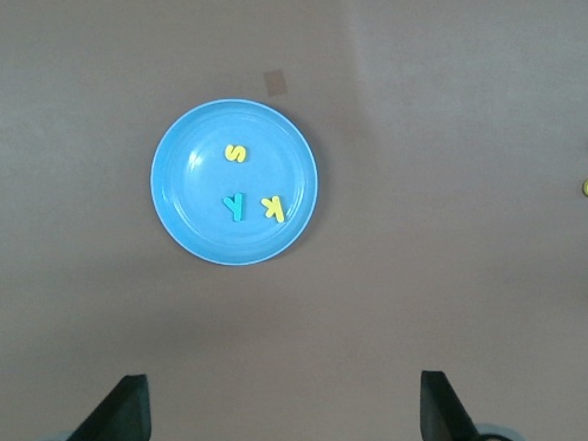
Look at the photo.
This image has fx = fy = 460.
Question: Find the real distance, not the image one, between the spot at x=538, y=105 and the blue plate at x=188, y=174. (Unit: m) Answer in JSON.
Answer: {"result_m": 0.437}

